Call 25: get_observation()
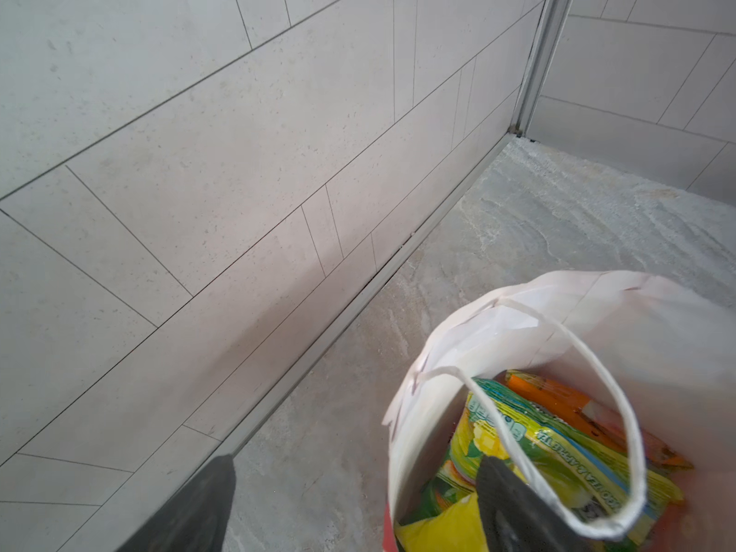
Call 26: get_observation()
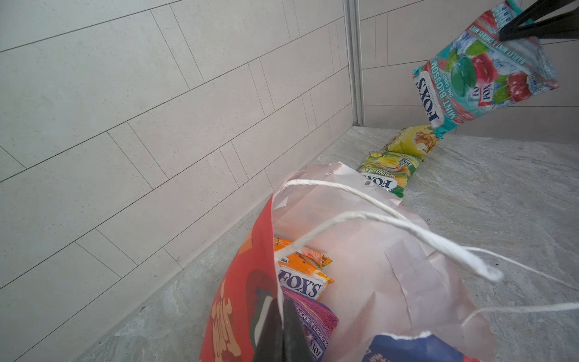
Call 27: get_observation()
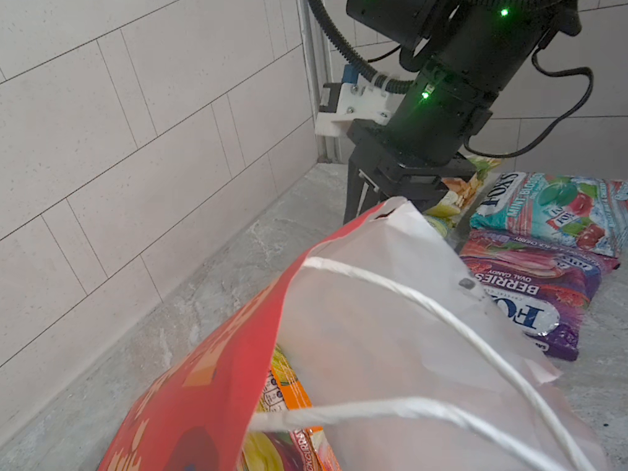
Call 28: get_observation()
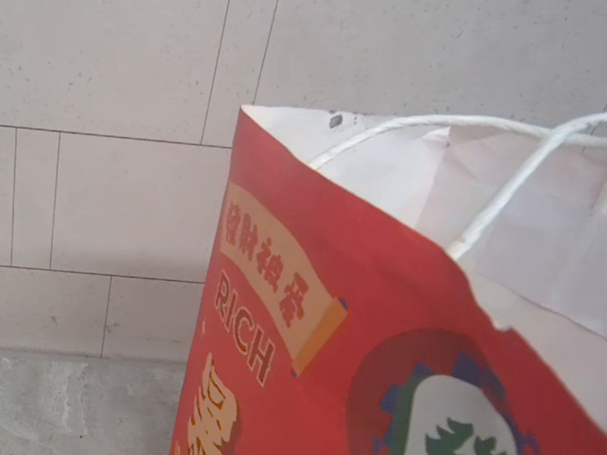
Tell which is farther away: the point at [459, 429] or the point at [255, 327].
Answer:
the point at [255, 327]
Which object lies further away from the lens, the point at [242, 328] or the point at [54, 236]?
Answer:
the point at [54, 236]
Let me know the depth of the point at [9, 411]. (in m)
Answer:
0.414 meters
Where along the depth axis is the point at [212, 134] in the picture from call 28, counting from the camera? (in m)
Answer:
0.522 meters
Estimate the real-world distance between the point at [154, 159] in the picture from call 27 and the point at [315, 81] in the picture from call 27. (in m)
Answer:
0.399 meters
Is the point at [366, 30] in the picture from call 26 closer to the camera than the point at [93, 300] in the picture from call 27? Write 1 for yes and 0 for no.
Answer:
0
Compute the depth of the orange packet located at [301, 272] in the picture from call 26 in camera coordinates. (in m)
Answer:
0.265 meters
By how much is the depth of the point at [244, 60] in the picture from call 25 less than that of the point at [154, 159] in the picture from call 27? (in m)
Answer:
0.348 meters
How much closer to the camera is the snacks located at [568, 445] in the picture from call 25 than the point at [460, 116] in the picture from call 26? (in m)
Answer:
0.123 meters
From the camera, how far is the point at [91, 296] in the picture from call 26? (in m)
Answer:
0.430 meters
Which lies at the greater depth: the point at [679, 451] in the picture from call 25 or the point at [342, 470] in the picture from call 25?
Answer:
the point at [342, 470] in the picture from call 25
